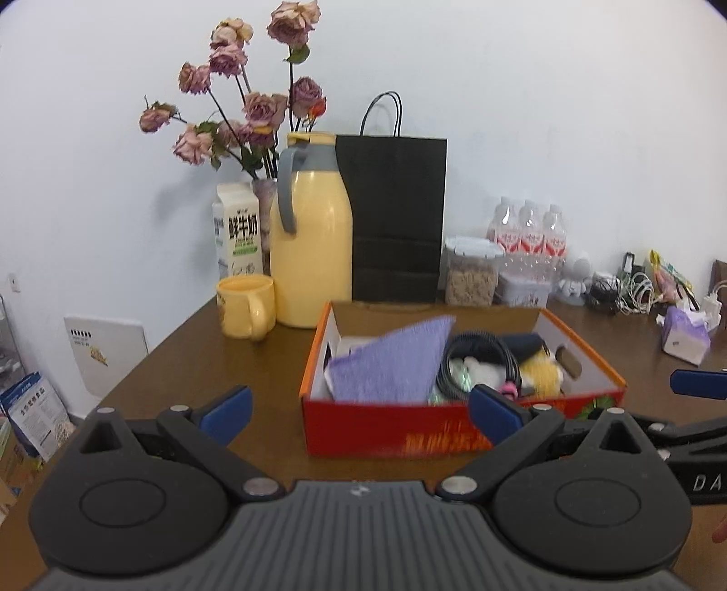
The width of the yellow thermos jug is 13.3 centimeters.
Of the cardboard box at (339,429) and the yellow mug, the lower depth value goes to the cardboard box.
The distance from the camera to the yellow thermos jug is 49.8 centimeters.
